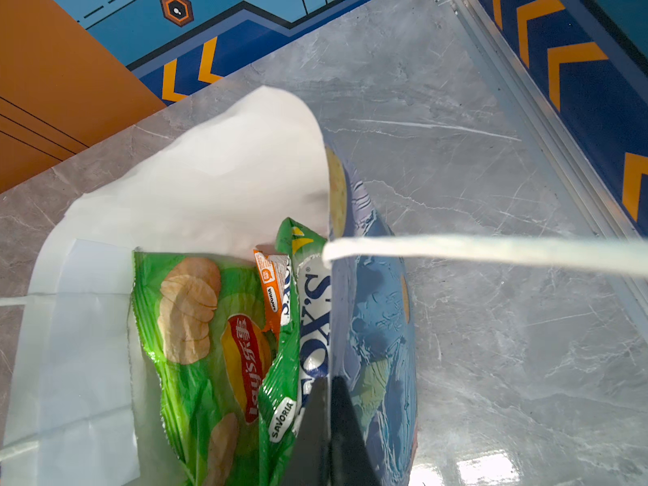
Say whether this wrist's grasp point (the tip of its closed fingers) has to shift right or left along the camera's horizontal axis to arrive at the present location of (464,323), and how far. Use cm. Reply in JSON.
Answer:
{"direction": "right", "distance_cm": 16.0}

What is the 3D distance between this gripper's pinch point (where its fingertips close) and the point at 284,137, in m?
0.091

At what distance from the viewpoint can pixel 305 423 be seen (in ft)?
0.243

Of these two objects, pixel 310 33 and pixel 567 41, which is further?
pixel 310 33

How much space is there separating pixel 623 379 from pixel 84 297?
45.5 cm

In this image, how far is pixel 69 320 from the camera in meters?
0.159

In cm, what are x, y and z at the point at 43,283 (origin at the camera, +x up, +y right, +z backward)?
(-2.1, -15.6, -15.5)

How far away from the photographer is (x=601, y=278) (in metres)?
0.286

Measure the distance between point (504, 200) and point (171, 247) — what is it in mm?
357

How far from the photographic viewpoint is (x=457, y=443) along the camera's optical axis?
28.9 cm

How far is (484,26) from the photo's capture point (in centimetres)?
43.7

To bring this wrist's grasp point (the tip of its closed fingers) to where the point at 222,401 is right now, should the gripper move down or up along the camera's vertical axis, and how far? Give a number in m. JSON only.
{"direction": "down", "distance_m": 0.047}

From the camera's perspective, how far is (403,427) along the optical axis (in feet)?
0.469

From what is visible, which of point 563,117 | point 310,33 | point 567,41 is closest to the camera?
point 567,41

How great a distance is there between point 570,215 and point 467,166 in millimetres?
123

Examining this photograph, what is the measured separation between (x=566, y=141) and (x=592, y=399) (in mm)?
303

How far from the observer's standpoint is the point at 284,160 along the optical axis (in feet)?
0.413

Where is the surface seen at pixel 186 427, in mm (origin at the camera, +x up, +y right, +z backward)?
(-99, -78, -161)

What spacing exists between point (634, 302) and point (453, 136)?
254 mm

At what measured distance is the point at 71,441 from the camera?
141 millimetres

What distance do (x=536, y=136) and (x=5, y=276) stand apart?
0.932 m

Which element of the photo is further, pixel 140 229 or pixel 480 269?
pixel 480 269

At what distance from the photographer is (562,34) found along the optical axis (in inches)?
13.08

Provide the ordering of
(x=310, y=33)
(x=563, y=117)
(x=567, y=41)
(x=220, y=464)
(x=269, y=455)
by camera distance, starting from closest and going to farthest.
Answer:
(x=269, y=455) → (x=220, y=464) → (x=567, y=41) → (x=563, y=117) → (x=310, y=33)

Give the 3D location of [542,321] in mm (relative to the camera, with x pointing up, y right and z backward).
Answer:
(-79, 235, -292)

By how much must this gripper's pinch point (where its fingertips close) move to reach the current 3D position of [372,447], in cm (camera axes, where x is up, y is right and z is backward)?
(-3.2, 2.0, -1.9)
